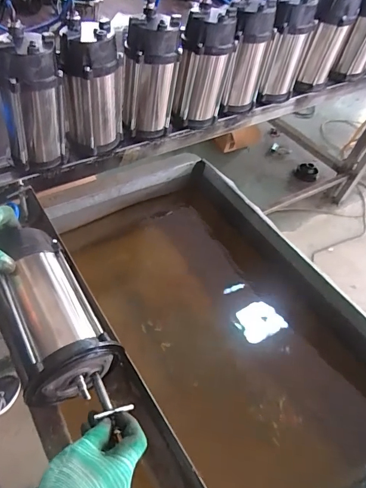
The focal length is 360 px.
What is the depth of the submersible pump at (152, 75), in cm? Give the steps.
Endpoints: (153, 9), (149, 140)
Actual size ≈ 31.7 cm
Size in pixels = √((153 − 149)² + (140 − 9)²) = 131 px
Distance = focal length × actual size / size in pixels = 360 × 31.7 / 131 = 87.1 cm
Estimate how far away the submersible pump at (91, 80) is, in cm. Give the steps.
Endpoints: (91, 21), (91, 157)
Actual size ≈ 30.8 cm
Size in pixels = 157 − 21 = 136 px
Distance = focal length × actual size / size in pixels = 360 × 30.8 / 136 = 81.5 cm
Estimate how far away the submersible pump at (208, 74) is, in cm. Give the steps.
Endpoints: (211, 6), (193, 129)
Actual size ≈ 31.6 cm
Size in pixels = √((211 − 193)² + (129 − 6)²) = 124 px
Distance = focal length × actual size / size in pixels = 360 × 31.6 / 124 = 91.7 cm
